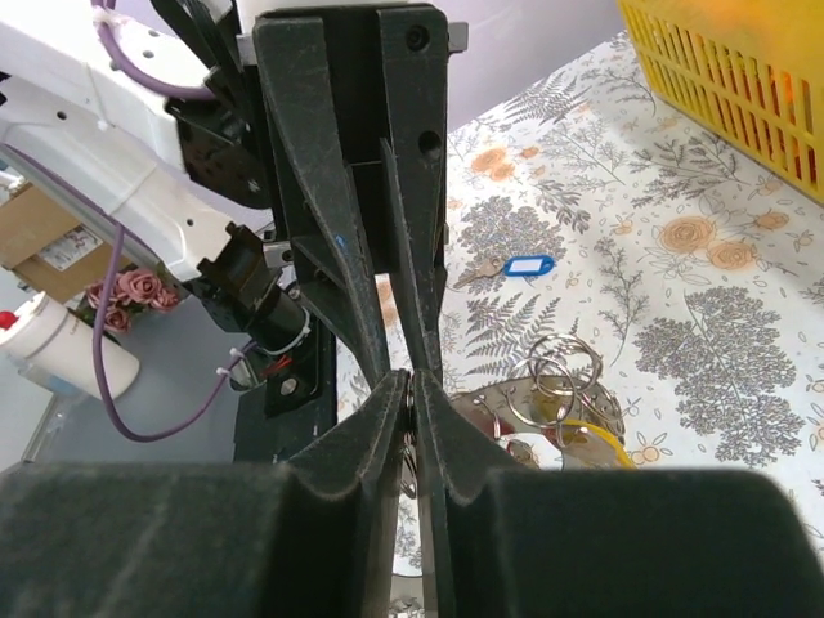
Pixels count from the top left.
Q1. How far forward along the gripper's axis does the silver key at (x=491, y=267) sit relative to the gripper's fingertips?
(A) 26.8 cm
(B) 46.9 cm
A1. A

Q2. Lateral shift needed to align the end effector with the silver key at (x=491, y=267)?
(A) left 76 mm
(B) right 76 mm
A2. B

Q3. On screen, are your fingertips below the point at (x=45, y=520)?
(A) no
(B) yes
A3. A

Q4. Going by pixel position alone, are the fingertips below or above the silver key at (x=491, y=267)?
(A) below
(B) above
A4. A

